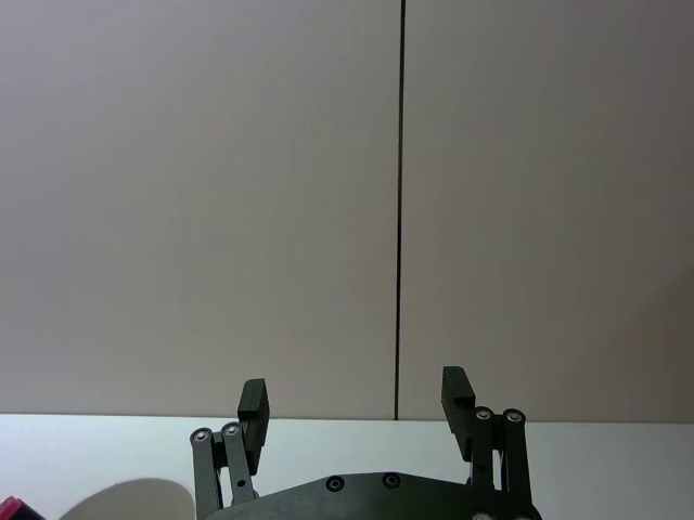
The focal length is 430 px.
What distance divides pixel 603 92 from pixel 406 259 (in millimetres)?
256

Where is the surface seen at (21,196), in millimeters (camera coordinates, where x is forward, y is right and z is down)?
(471, -360, -71)

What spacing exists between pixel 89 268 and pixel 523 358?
1.697 feet

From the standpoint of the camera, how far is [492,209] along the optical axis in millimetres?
455

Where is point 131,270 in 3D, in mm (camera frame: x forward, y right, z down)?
(490, -245, 11)

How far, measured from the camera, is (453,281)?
18.86 inches

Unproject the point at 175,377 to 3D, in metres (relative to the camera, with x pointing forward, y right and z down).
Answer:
(0.526, -0.210, 0.145)

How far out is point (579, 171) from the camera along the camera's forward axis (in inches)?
17.30

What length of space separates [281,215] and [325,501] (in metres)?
0.388

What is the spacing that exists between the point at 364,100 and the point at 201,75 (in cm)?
16.7

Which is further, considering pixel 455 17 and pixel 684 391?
pixel 684 391

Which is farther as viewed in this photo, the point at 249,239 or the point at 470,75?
the point at 249,239

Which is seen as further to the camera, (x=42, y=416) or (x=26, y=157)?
(x=42, y=416)

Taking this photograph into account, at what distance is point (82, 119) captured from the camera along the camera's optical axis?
0.445m

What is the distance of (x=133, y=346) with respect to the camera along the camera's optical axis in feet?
1.694

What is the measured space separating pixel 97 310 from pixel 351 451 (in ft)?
1.122

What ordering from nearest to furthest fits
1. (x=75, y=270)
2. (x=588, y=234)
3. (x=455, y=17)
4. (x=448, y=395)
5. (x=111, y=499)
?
(x=448, y=395)
(x=111, y=499)
(x=455, y=17)
(x=588, y=234)
(x=75, y=270)

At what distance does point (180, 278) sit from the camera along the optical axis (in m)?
0.490

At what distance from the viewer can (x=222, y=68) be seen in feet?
1.400

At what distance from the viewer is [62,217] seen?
1.560 feet

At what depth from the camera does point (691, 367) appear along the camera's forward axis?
49.5 centimetres

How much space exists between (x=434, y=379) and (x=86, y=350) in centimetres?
42.7

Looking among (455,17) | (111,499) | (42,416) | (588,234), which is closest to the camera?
(111,499)
